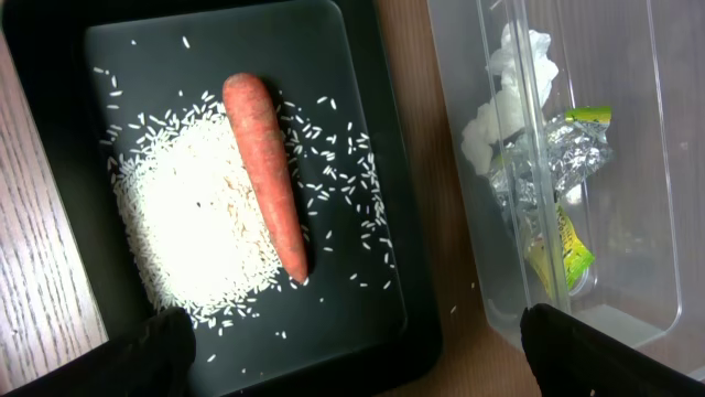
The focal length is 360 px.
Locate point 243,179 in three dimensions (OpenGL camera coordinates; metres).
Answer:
(-0.074, 0.014, -0.237)

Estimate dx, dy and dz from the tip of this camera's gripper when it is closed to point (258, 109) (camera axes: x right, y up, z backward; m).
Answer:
(-0.058, 0.088, -0.122)

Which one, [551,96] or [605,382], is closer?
[605,382]

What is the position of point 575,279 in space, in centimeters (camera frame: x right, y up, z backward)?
(18.5, -6.7, -29.8)

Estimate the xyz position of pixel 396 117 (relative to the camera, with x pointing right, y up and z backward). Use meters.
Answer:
(0.025, 0.051, -0.221)

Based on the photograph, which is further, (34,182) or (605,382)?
(34,182)

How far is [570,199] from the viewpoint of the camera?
0.982 ft

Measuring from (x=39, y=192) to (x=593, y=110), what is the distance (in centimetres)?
35.8

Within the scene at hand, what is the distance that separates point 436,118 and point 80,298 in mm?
269

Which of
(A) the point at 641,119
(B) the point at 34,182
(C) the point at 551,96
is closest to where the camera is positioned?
(B) the point at 34,182

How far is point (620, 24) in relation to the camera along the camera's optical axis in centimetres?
25.6

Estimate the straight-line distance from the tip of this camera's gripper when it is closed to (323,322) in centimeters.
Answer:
17.4

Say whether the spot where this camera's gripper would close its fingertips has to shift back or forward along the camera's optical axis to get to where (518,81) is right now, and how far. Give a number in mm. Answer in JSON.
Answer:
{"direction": "forward", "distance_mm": 82}

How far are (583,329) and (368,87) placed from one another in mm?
199

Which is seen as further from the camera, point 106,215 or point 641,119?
point 641,119

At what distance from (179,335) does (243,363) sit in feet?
0.586

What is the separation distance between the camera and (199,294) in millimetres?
236

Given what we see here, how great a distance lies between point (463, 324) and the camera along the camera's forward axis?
0.288 meters

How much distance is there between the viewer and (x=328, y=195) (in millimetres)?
252

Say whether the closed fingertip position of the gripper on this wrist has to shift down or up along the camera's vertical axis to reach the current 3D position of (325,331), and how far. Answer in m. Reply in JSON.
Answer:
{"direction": "down", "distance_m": 0.062}

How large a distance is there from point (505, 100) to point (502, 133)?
0.022 m

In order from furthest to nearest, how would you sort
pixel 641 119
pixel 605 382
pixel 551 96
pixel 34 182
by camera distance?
1. pixel 551 96
2. pixel 641 119
3. pixel 34 182
4. pixel 605 382

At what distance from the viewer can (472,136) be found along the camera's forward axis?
24.7 centimetres

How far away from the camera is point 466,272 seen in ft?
0.937

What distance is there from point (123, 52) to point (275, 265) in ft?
0.536

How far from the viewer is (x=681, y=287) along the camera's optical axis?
0.250m

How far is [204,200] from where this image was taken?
23.3 centimetres
